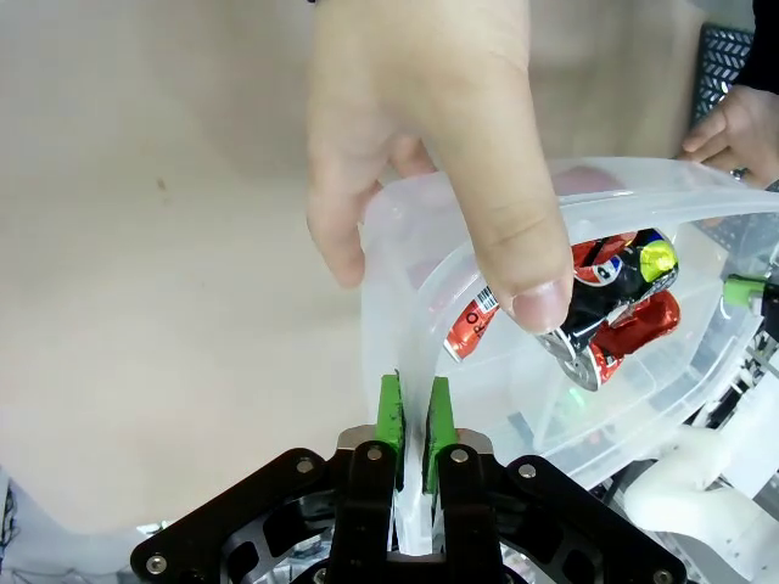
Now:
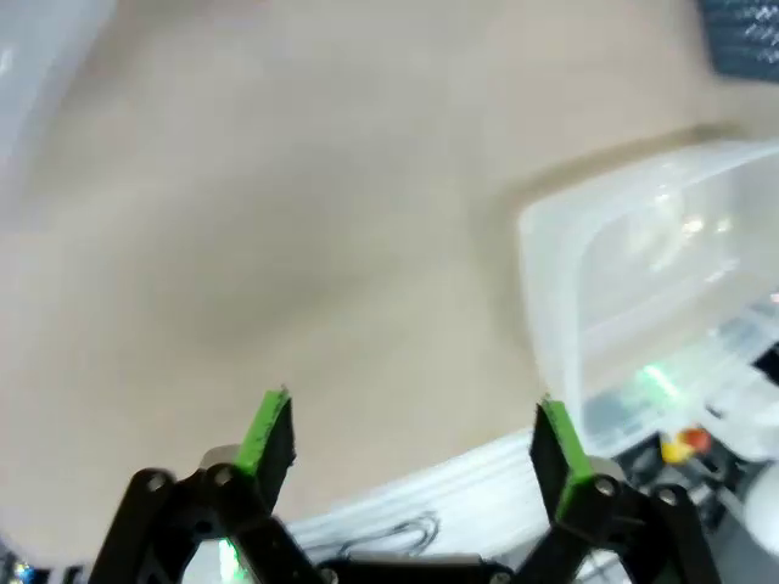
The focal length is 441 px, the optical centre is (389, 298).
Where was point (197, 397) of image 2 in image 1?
[296, 408]
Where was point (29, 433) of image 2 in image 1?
[129, 436]
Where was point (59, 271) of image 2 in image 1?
[211, 321]
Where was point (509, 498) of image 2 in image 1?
hidden
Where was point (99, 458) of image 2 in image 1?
[193, 451]
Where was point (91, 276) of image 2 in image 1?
[242, 327]
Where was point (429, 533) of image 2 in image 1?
hidden
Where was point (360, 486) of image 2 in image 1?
hidden
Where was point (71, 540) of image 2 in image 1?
[128, 514]
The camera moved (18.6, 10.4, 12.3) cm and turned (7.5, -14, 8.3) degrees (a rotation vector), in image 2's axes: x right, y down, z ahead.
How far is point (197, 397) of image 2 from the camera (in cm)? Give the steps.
In image 1: (296, 408)
Lens distortion: too large to triangulate
Depth by eye ≈ 32.2 cm
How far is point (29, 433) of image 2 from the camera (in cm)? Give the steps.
In image 1: (129, 436)
Lens distortion: too large to triangulate
Depth by eye ≈ 29.5 cm
